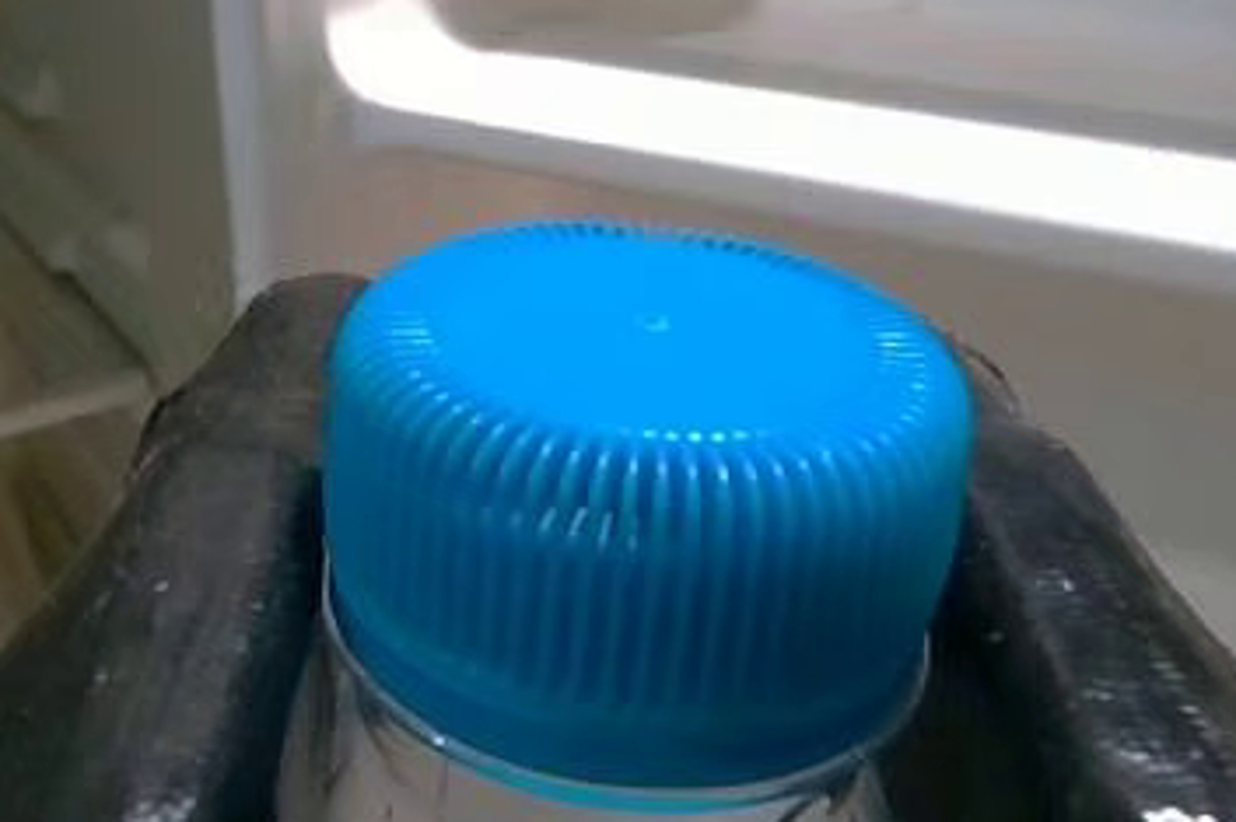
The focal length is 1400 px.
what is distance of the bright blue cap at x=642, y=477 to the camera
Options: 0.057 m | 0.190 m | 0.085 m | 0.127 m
0.057 m
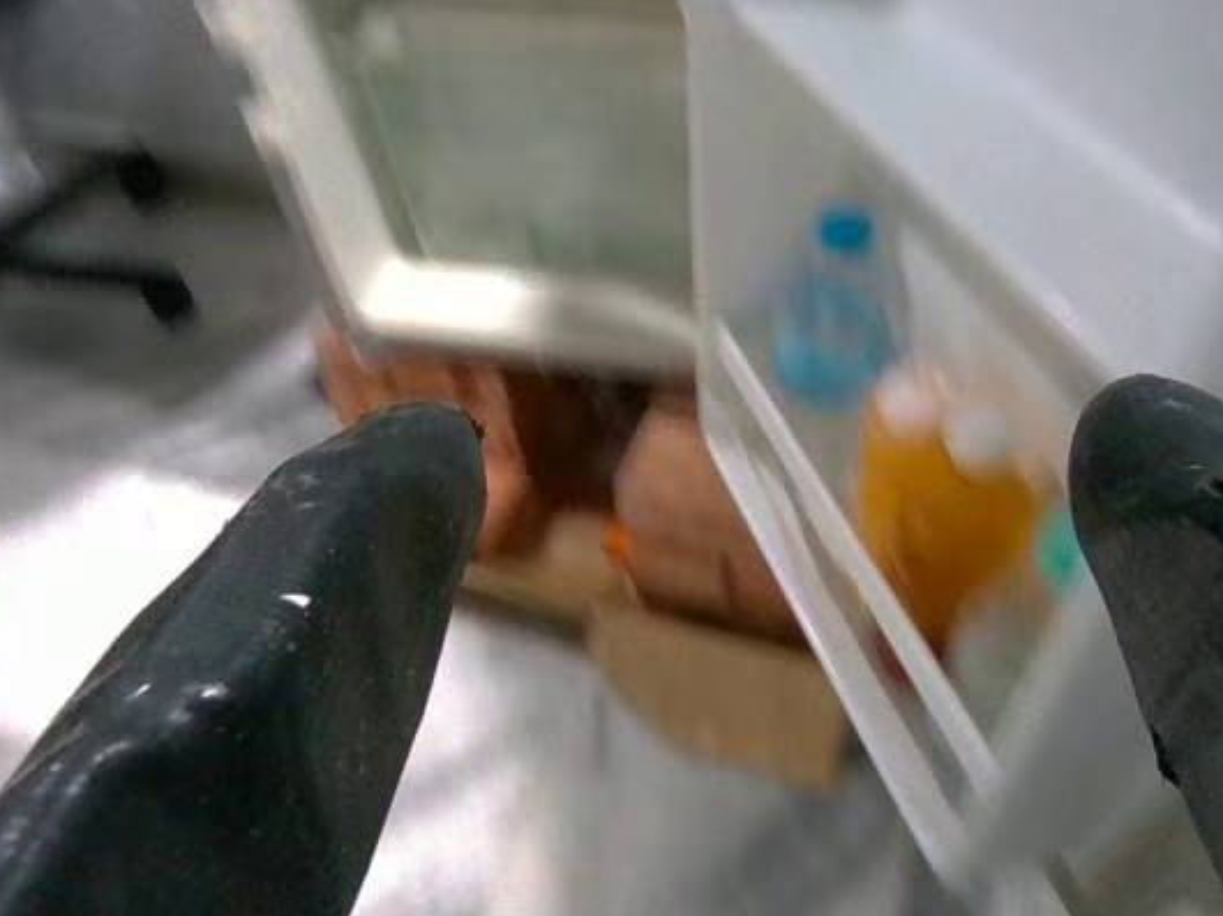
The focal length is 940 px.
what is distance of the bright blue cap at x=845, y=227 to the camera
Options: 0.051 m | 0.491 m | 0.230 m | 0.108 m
0.491 m
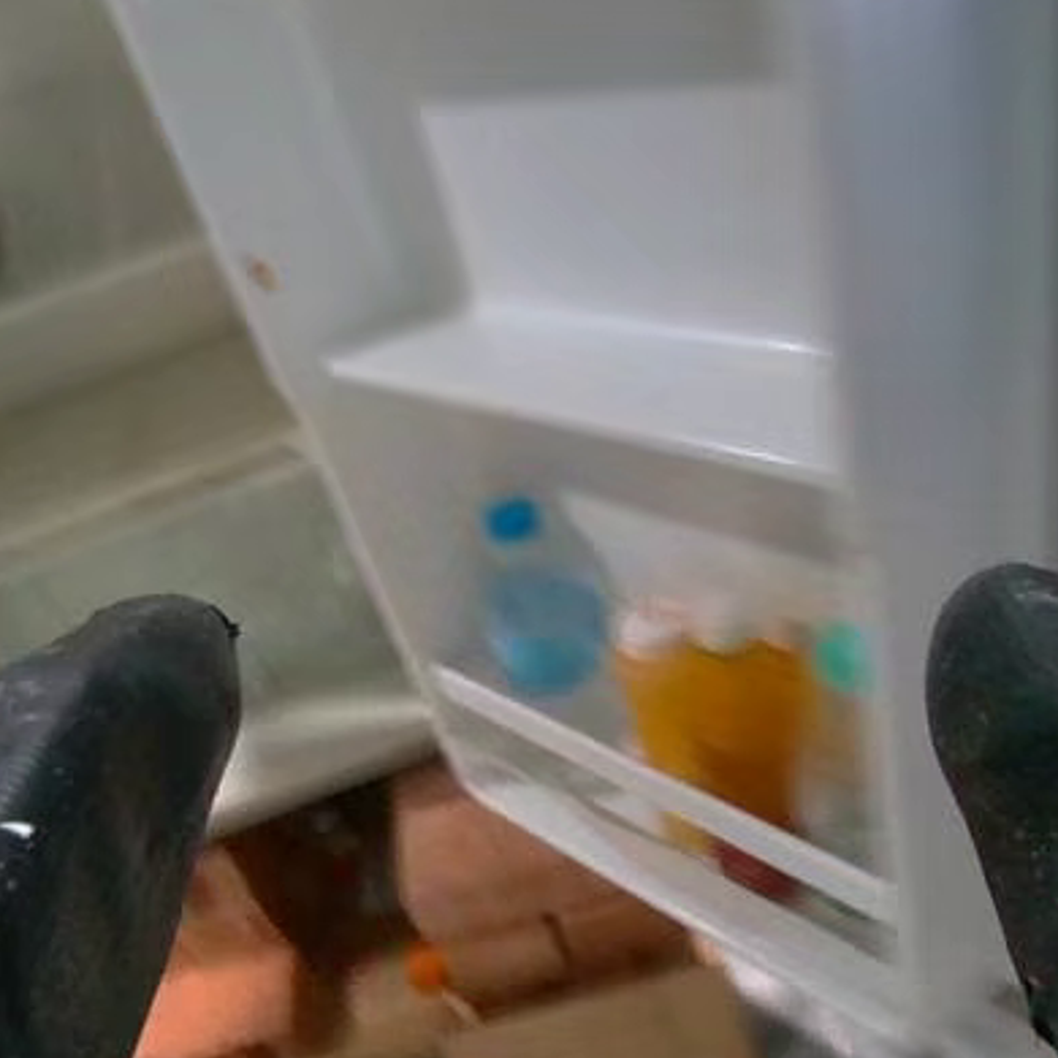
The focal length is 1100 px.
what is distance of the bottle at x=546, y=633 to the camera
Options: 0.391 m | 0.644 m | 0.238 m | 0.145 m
0.644 m
